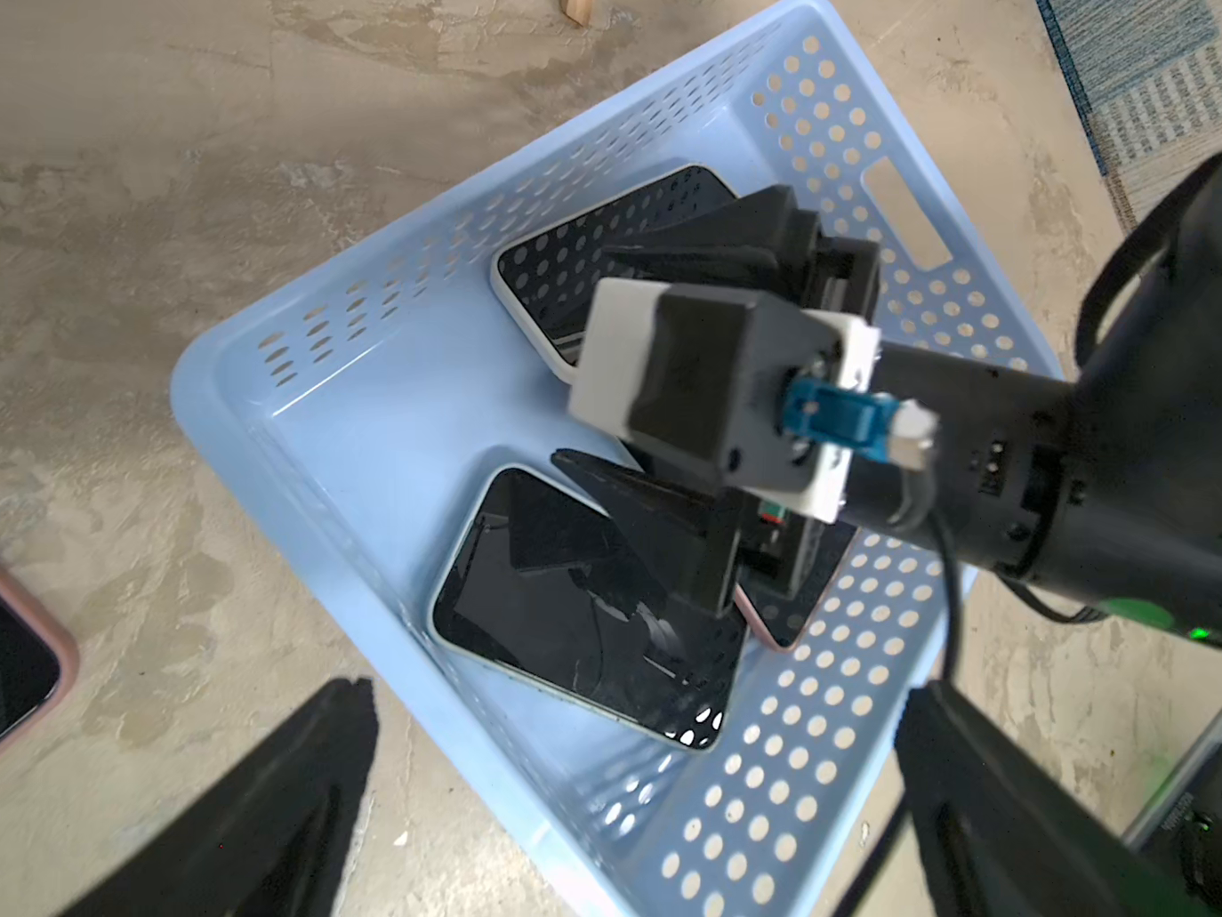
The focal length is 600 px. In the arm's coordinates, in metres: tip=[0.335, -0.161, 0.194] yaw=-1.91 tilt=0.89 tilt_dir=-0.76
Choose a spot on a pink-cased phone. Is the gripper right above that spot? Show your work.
Pink-cased phone: at (28, 617)
Where the gripper would land: (461, 633)
Gap right in the image ≈ -0.130 m
Gap up in the image ≈ 0.008 m
Image right, in the arm's axes = (cos(yaw), sin(yaw)) = (cos(-1.91), sin(-1.91)) = (-0.333, -0.943)
Image up, in the arm's axes = (-sin(yaw), cos(yaw)) = (0.943, -0.333)
Move = gap right · image right + gap up · image up = -0.130 · (-0.333, -0.943) + 0.008 · (0.943, -0.333) = (0.051, 0.120) m
New position = tip + move = (0.335, -0.161) + (0.051, 0.120) = (0.386, -0.041) m
Distance to move = √(0.051² + 0.120²) = 0.130 m
Lined up (within 0.02 m)? 0.130 ≥ 0.02, so no
